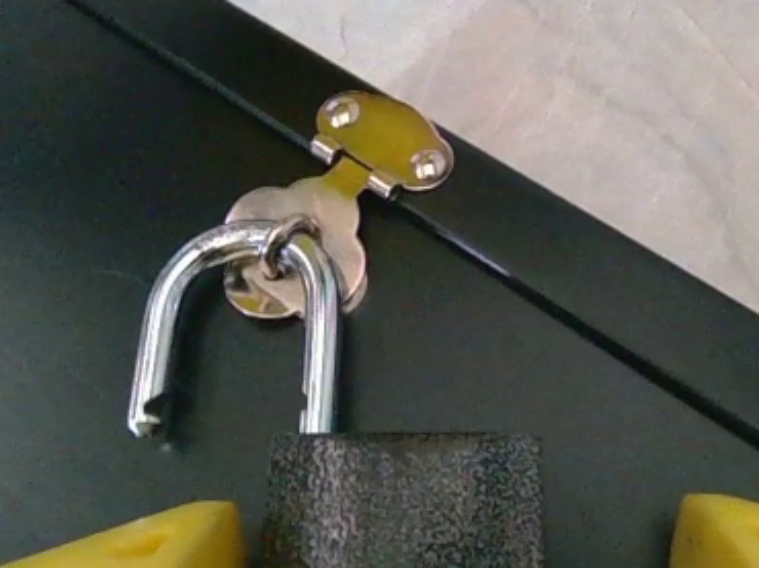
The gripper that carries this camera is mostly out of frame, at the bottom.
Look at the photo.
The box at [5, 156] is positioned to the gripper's left.
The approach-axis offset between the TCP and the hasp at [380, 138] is 4.5 centimetres.
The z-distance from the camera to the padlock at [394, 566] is 8.1 centimetres.
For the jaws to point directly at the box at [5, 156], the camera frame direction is up.
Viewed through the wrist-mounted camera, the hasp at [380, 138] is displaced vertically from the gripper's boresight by 3.4 centimetres up.
